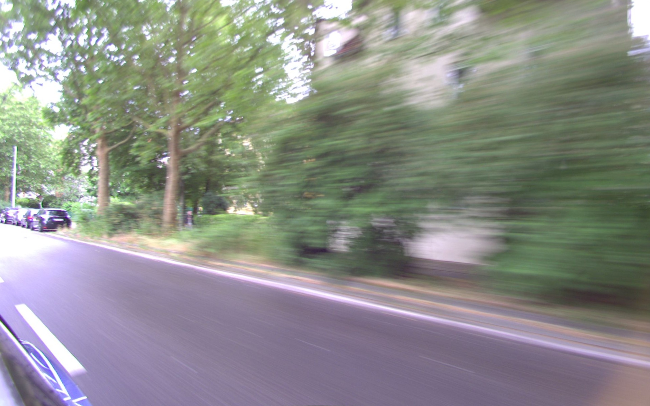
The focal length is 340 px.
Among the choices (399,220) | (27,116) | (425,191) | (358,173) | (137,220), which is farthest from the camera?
(27,116)

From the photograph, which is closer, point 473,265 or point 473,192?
point 473,192

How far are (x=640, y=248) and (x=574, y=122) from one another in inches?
53.2

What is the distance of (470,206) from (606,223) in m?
1.36

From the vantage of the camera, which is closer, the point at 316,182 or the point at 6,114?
the point at 316,182

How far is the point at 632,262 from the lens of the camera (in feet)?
10.7

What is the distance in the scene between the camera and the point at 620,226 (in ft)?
11.3

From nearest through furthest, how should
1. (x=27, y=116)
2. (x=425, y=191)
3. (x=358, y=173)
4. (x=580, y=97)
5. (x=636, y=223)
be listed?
(x=636, y=223)
(x=580, y=97)
(x=425, y=191)
(x=358, y=173)
(x=27, y=116)

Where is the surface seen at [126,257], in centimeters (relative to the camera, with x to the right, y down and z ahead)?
(-604, 169, 1056)

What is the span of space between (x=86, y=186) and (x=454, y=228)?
60045 mm

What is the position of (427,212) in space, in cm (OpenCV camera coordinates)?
(150, 15, 474)

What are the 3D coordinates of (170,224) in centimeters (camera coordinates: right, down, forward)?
(-582, 85, 1311)

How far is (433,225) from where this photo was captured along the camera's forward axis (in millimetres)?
4601

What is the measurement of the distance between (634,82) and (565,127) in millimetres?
701

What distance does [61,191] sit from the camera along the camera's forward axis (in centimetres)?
4632

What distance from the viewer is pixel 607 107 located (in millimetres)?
3441

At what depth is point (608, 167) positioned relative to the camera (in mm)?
3446

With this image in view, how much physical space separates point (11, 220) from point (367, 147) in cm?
3867

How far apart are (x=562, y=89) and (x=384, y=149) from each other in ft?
7.54

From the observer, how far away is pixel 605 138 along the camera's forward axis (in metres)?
3.49

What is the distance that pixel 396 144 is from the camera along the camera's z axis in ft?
16.0

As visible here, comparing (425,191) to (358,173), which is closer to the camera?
(425,191)

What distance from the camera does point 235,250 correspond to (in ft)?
29.9
